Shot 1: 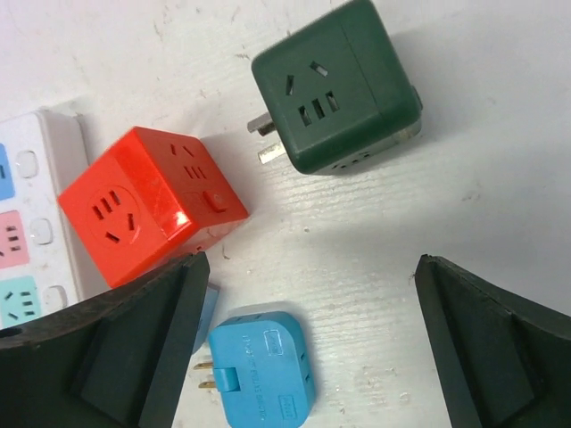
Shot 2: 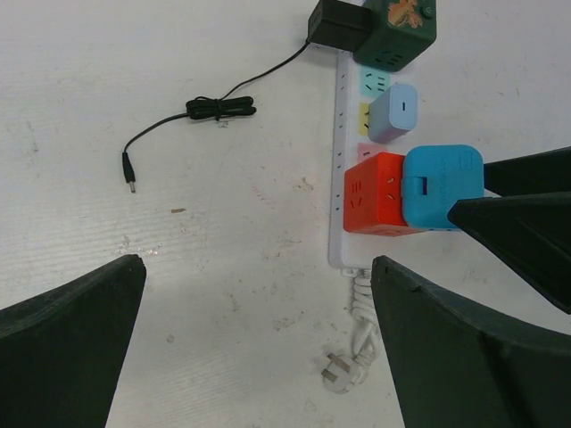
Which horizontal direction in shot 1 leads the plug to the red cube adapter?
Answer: left
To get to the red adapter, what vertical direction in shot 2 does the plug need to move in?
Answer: down
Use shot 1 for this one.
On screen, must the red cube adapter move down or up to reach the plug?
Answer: down
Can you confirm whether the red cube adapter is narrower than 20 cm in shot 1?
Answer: Yes
